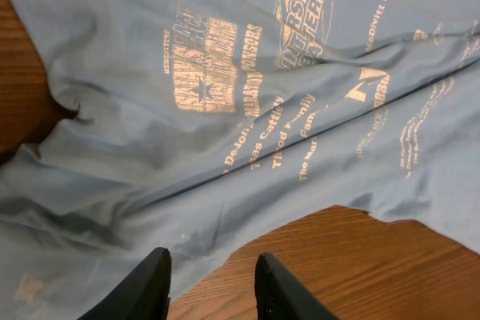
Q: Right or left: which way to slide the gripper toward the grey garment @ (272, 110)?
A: Right.
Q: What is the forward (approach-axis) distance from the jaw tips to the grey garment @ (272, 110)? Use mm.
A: 175 mm.
